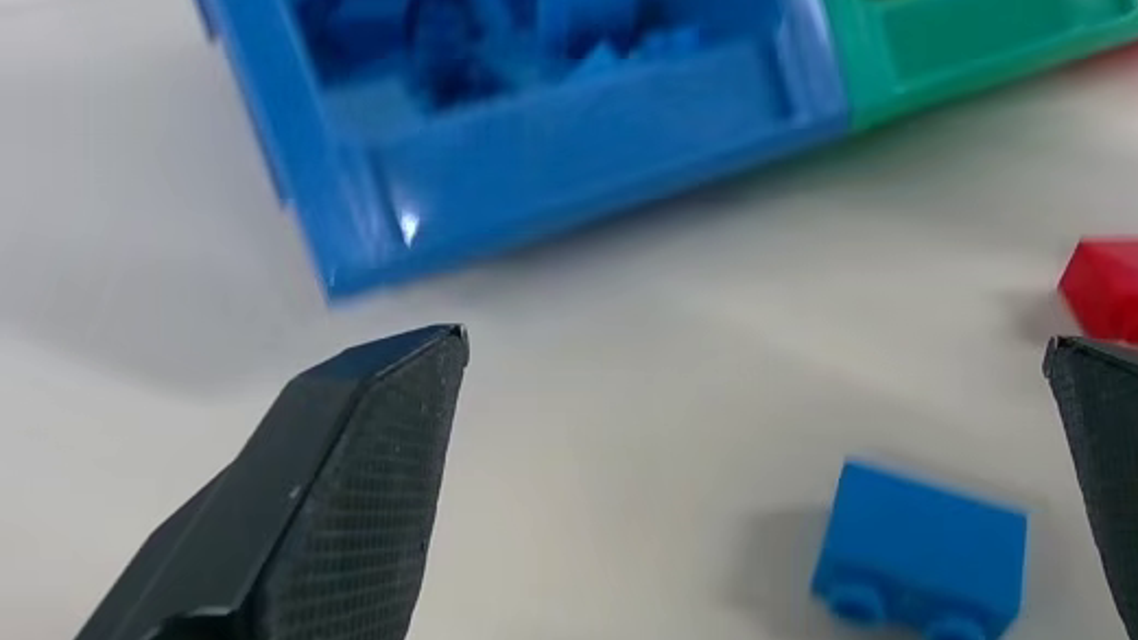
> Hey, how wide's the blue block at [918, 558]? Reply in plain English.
Roughly 0.031 m.
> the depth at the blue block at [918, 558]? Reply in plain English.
0.135 m or so.
